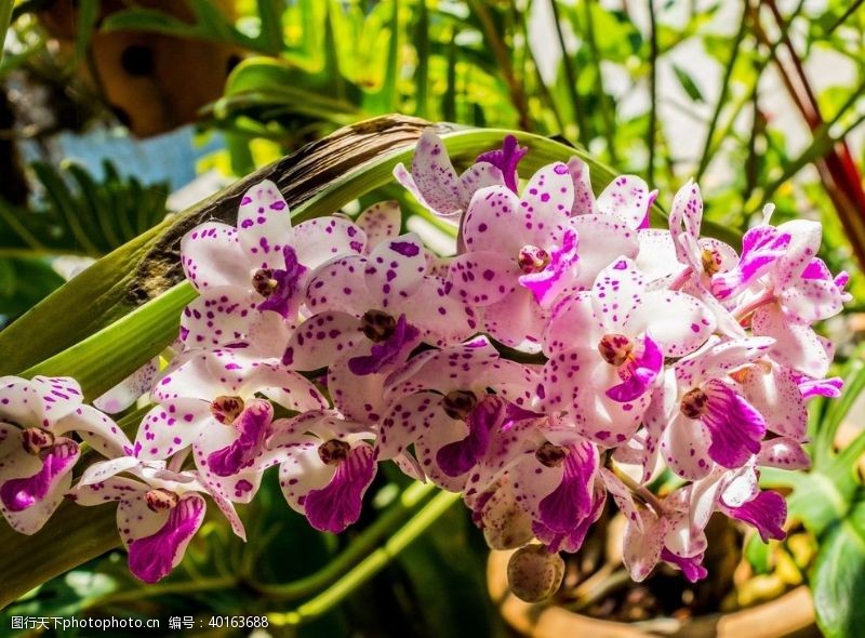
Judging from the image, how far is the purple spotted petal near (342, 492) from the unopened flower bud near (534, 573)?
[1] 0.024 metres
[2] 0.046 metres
2
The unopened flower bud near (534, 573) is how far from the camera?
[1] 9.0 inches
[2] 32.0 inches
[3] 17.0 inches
1
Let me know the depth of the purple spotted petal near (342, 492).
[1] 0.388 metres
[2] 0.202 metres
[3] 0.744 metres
2
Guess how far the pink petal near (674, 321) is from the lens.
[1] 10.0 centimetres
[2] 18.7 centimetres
2
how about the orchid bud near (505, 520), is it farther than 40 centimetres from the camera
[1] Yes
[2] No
2
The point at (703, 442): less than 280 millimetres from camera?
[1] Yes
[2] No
1
